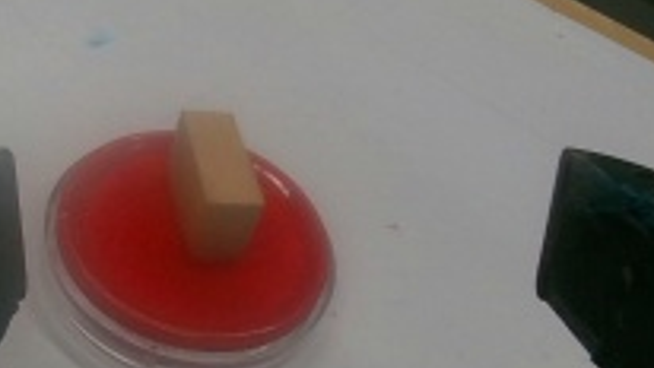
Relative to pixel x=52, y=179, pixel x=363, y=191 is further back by 2 in.
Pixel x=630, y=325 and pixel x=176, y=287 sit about 4 in from each other.
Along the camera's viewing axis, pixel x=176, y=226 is 7 in out.
